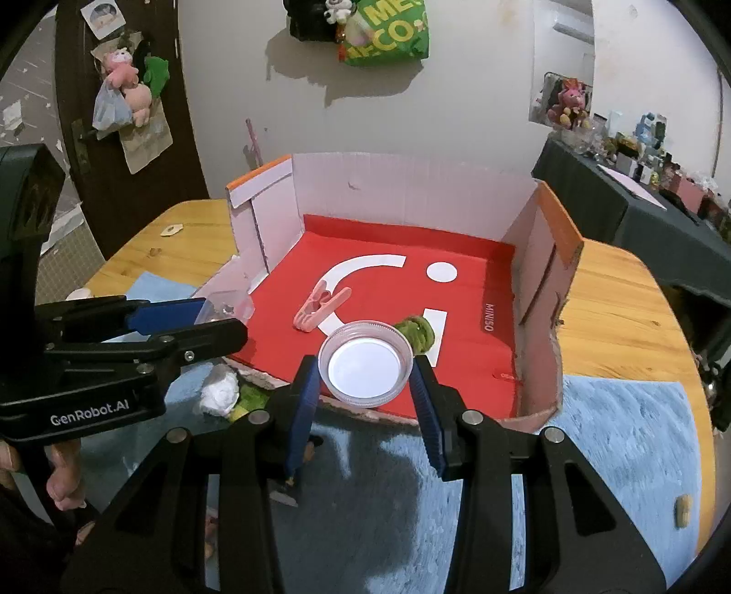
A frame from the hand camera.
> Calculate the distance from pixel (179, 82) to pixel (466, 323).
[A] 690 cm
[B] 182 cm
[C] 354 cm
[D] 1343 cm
B
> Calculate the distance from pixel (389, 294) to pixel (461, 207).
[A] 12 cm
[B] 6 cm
A
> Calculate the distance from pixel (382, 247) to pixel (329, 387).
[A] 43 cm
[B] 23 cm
B
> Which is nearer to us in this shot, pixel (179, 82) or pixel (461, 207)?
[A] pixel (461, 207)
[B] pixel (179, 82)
A
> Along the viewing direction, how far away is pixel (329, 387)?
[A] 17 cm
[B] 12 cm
B
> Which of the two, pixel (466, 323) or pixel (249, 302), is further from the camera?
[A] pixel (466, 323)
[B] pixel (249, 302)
A
